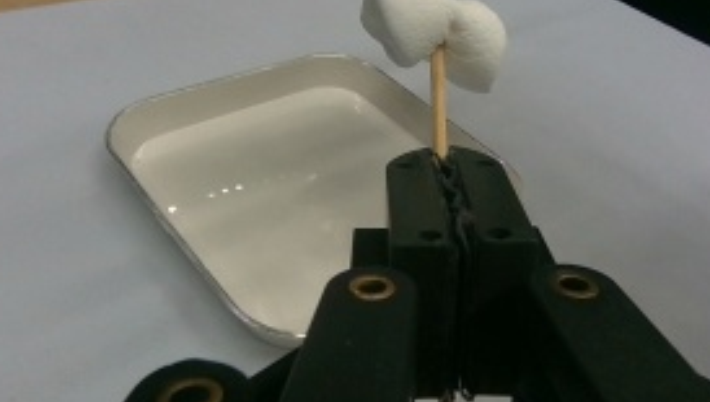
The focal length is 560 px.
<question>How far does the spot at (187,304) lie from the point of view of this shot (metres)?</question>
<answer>0.212</answer>
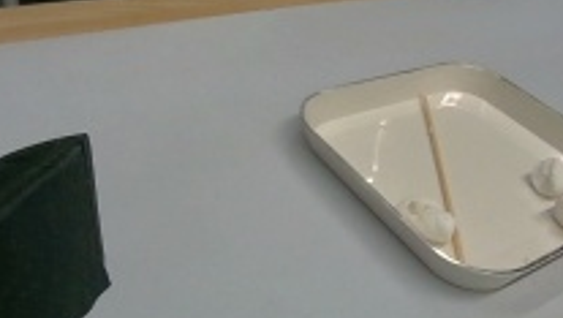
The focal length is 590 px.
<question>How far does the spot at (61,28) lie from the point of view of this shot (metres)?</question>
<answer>0.436</answer>
